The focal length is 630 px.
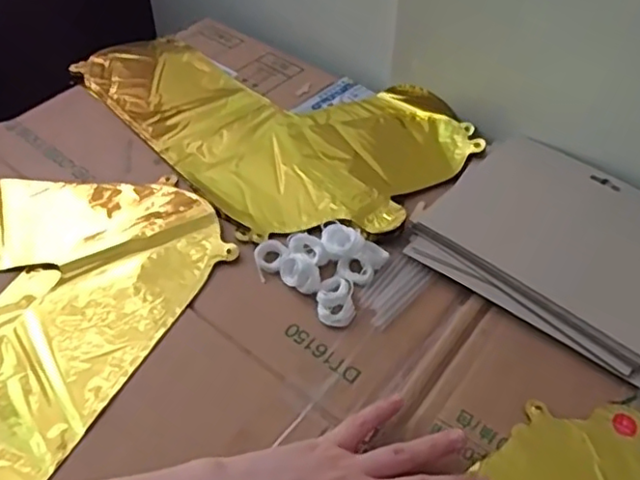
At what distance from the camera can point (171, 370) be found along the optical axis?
1.459 feet

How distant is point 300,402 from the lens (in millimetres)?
433

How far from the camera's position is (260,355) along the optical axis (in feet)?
1.492

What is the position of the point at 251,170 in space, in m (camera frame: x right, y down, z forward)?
(-0.064, -0.065, 0.585)

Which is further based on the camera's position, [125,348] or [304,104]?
[304,104]

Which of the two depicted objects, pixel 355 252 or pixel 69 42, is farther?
pixel 69 42

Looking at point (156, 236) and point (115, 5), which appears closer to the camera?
point (156, 236)

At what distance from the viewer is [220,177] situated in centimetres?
57.9

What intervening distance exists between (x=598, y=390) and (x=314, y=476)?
0.697ft

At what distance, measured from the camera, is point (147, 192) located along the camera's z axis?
55.8 centimetres

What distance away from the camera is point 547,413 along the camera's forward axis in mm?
433

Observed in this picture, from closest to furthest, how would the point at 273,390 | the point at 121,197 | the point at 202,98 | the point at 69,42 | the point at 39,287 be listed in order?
the point at 273,390
the point at 39,287
the point at 121,197
the point at 202,98
the point at 69,42

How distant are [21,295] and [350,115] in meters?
0.358

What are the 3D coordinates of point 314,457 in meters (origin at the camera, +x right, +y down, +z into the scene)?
(-0.004, 0.126, 0.380)

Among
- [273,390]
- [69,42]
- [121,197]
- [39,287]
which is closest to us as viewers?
[273,390]

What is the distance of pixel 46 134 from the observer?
60.7 cm

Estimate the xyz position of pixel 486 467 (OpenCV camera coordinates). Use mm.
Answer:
(104, 141, 406)

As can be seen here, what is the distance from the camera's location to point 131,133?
612 mm

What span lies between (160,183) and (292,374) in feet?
0.743

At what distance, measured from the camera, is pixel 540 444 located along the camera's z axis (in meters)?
0.420

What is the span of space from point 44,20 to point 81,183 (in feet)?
1.966

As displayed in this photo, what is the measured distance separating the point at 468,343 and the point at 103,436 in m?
0.259

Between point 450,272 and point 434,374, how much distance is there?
0.092 metres
